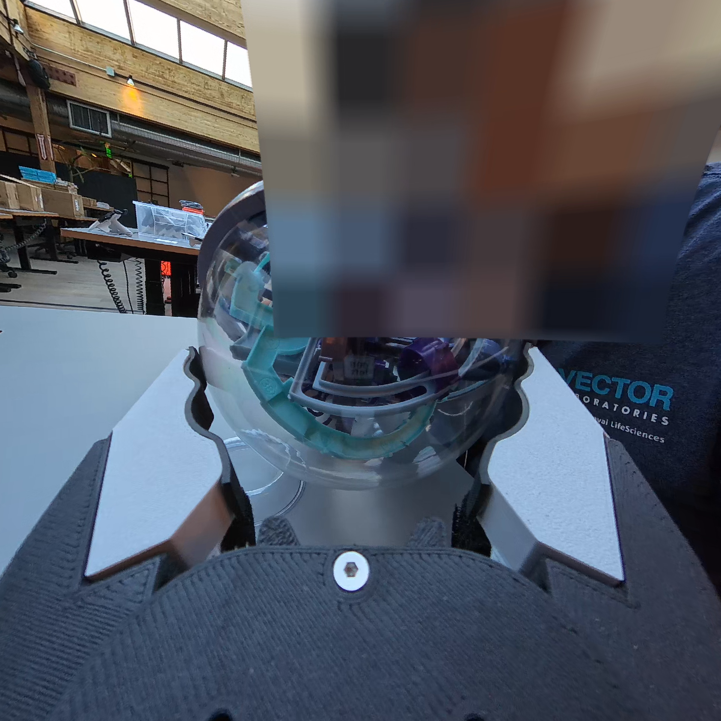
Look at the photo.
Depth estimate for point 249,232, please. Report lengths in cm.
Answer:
~11.0 centimeters
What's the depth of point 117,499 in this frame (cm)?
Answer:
~6.5 centimeters
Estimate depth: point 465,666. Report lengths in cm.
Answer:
~4.1 centimeters
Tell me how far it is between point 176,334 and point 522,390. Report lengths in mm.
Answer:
~671 millimeters
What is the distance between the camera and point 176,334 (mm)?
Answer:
~612 millimeters
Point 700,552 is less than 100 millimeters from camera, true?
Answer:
Nope
